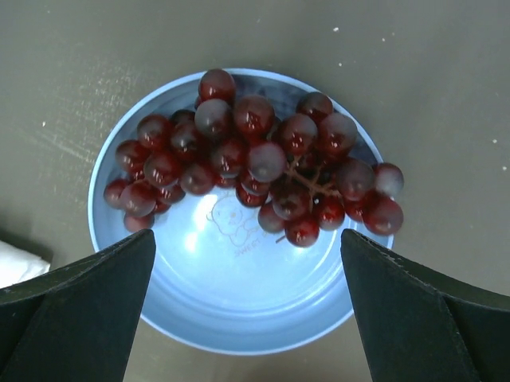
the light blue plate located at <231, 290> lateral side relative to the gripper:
Left
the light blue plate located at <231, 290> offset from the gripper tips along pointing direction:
0.02 m
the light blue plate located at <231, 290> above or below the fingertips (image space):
Below
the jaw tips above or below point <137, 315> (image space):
Above
